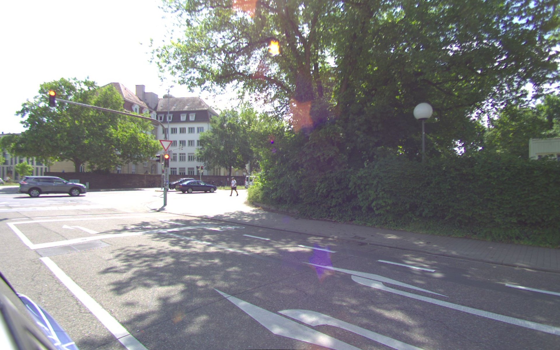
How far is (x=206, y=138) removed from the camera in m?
62.5

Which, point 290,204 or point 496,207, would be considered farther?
point 290,204

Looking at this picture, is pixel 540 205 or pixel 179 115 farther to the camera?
pixel 179 115

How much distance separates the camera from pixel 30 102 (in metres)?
42.3

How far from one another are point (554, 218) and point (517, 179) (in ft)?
3.55

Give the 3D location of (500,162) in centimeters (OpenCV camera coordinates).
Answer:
(582, -30, 755)

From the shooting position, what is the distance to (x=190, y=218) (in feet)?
39.5

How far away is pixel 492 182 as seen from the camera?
749cm

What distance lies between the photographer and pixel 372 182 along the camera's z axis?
381 inches

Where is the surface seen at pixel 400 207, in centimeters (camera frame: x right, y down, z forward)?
(388, 101, 907)

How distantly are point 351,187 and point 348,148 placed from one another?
5.07ft

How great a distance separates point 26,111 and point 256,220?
154ft

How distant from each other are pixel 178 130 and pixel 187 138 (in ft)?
10.5

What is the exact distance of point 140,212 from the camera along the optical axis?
14394 mm

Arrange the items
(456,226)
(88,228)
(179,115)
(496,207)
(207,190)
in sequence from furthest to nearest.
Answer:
(179,115), (207,190), (88,228), (456,226), (496,207)

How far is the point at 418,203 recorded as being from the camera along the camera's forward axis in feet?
29.9

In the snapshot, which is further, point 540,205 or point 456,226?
point 456,226

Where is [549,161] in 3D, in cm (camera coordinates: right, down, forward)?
(664, -30, 706)

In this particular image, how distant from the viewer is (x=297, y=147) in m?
11.8

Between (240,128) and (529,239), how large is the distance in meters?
62.2

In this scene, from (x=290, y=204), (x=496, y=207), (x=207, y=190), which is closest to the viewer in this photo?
(x=496, y=207)

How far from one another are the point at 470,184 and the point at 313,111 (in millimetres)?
6979

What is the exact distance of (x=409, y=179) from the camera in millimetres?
8820
